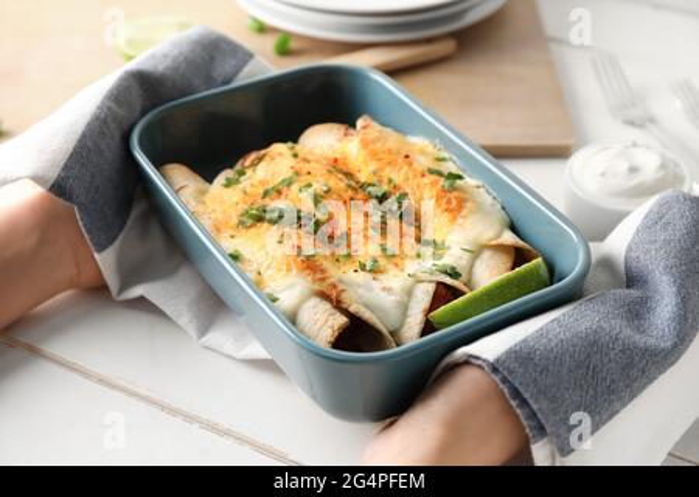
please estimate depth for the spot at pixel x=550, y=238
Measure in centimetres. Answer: I'd estimate 94.1 centimetres.
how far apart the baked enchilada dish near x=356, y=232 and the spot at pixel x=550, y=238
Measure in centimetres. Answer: 10.8 centimetres or so.
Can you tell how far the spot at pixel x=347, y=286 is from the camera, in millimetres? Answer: Estimated at 917 millimetres.
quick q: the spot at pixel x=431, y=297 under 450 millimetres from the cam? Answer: nope
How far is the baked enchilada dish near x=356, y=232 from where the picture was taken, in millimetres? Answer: Depth: 953 millimetres.
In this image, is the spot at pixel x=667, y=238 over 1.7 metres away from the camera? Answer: nope
